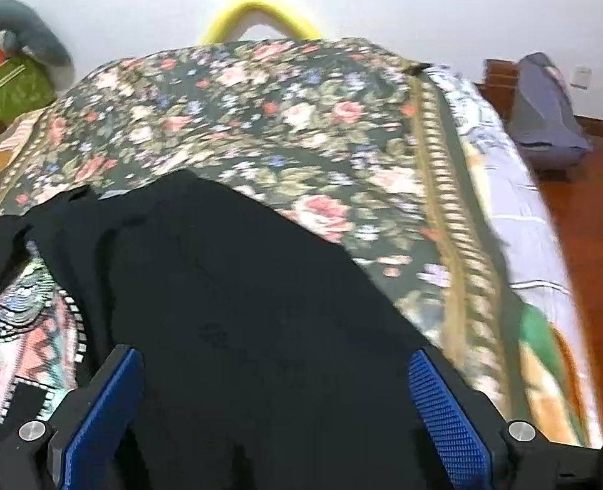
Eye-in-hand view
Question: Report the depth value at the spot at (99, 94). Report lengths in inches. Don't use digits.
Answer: twenty-four inches

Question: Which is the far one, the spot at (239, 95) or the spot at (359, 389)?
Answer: the spot at (239, 95)

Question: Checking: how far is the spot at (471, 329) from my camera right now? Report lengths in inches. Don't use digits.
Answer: eight inches

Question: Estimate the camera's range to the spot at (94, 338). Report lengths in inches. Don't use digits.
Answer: eight inches

